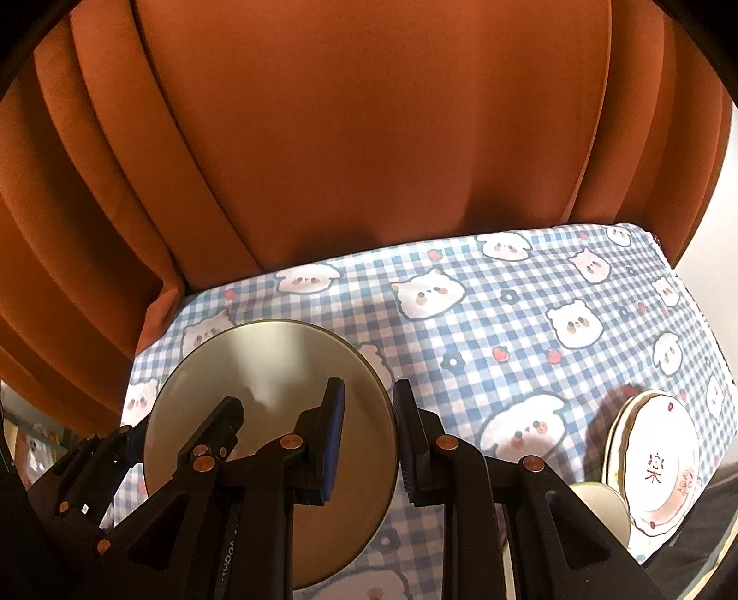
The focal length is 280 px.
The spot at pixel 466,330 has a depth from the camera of 0.356m.
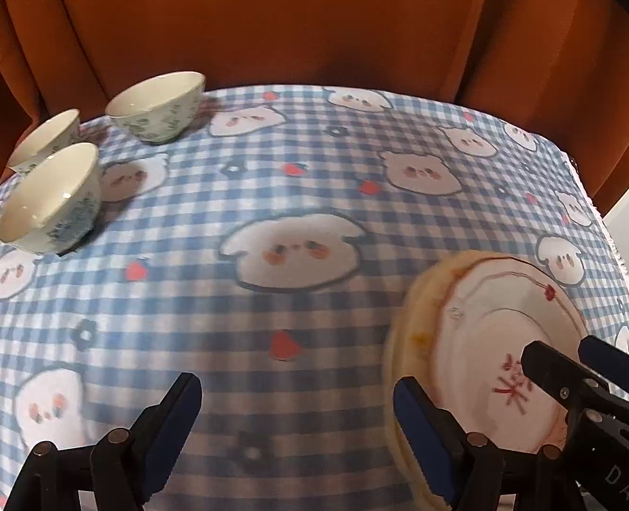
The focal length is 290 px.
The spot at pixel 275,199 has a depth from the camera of 0.274m.
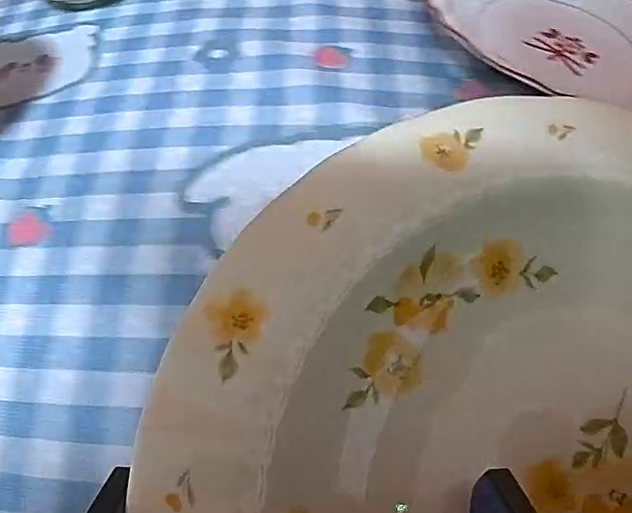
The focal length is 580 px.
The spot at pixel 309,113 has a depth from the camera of 0.288m.
